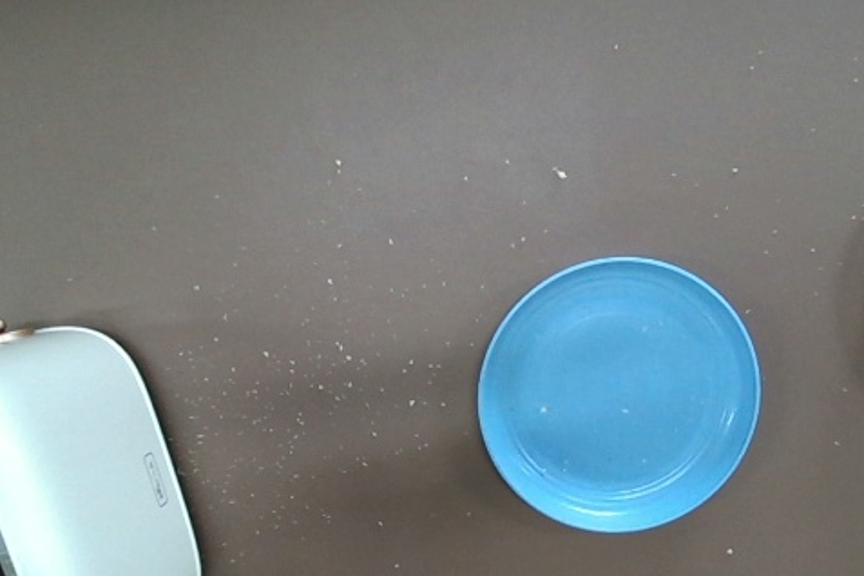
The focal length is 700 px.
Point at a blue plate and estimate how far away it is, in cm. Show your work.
Location: (620, 395)
Edge pixels: (519, 494), (718, 295)
Span in the image = √((718 - 519)² + (494 - 295)²) = 281 px
Real span ≈ 19.7 cm
Depth = focal length × real span / span in the image = 700 × 19.7 / 281 = 49.1 cm
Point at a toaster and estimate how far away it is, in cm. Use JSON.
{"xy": [28, 480], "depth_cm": 35.8}
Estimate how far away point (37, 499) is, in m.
0.361
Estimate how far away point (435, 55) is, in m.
0.476
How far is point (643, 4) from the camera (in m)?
0.473
